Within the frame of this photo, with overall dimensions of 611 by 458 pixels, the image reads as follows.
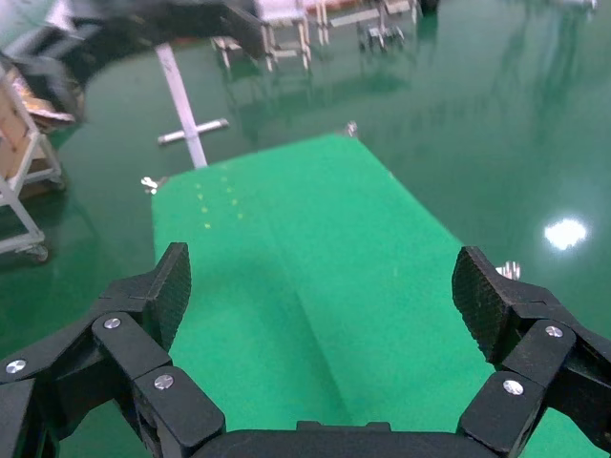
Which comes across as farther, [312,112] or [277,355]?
[312,112]

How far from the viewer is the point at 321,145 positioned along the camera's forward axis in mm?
1086

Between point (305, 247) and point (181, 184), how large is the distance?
394mm

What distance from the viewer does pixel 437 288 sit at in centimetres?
71.5

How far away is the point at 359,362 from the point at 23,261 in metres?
1.688

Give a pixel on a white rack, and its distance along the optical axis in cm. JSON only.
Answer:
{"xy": [11, 198], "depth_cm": 149.4}

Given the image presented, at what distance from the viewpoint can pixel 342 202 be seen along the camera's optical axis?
909mm

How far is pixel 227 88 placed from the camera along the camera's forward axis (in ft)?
9.807

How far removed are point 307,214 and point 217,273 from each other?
0.764ft

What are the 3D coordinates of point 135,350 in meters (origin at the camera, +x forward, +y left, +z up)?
(0.091, 0.038, -0.027)

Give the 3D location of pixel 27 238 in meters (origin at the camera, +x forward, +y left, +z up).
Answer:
(1.637, 1.116, -0.036)

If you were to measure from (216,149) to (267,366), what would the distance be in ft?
6.208

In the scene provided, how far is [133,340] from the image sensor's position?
9.4 cm

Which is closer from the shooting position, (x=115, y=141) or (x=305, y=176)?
(x=305, y=176)

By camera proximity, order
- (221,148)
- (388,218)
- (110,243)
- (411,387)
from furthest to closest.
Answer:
1. (221,148)
2. (110,243)
3. (388,218)
4. (411,387)

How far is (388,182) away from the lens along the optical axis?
0.944 m

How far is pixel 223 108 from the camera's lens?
2748 millimetres

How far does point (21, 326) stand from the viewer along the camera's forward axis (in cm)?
145.0
